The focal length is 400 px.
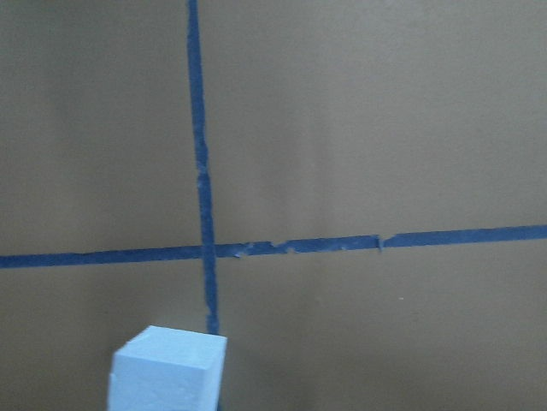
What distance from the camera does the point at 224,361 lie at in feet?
0.97

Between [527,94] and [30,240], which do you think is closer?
[527,94]

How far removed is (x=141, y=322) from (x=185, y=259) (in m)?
0.06

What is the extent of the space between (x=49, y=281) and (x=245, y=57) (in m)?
0.23

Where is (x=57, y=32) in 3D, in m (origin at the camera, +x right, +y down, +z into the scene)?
(-0.164, -0.130, 0.298)

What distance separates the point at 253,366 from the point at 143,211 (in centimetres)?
14.1

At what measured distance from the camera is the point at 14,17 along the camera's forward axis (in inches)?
11.80

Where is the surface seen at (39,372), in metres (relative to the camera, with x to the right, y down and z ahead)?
(-0.181, 0.130, 0.304)

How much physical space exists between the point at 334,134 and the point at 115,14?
0.19 m

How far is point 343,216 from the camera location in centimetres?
28.8

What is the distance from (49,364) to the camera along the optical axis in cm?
30.3

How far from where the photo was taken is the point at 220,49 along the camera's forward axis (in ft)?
0.95

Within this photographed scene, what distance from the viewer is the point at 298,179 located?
0.29 m

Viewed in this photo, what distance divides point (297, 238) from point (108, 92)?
0.18 metres

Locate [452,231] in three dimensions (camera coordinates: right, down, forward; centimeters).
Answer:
(12.8, 2.0, 28.4)

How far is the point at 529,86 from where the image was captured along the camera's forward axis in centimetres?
27.9

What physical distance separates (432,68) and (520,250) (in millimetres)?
144

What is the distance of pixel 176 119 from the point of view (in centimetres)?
29.4

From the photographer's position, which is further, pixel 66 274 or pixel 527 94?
pixel 66 274

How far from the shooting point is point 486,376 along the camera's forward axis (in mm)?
285
